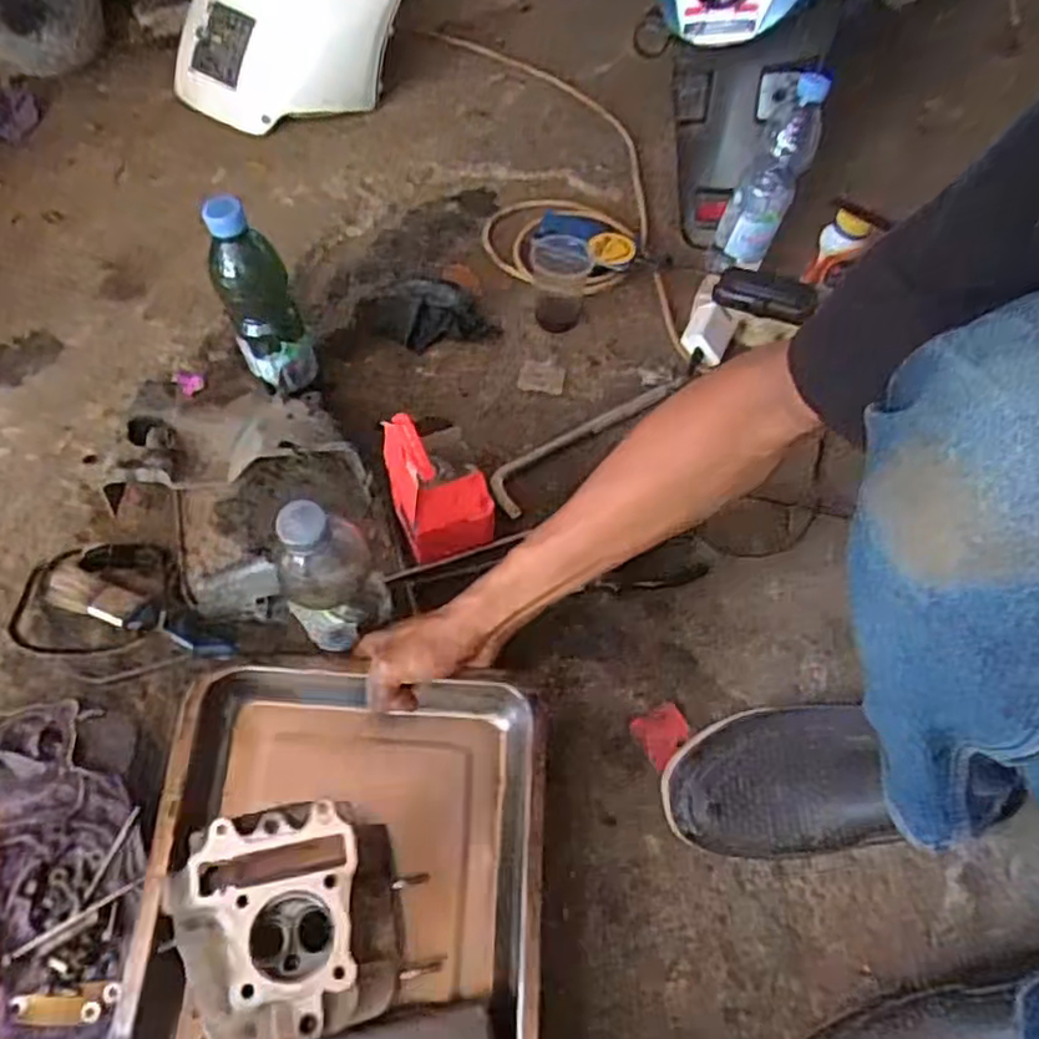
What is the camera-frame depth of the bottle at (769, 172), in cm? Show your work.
Edges: (816, 72), (723, 272)
Real size parallel to the image plane ≈ 25.1 cm
Size in pixels = √((816 - 723)² + (272 - 72)²) = 221 px
Focal length ≈ 790 px
Depth = focal length · real size / size in pixels = 790 · 25.1 / 221 = 89.7 cm
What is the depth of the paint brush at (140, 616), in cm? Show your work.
Edges: (47, 578), (236, 650)
Real size parallel to the image plane ≈ 18.0 cm
Size in pixels = √((236 - 47)² + (650 - 578)²) = 202 px
Depth = focal length · real size / size in pixels = 790 · 18.0 / 202 = 70.4 cm
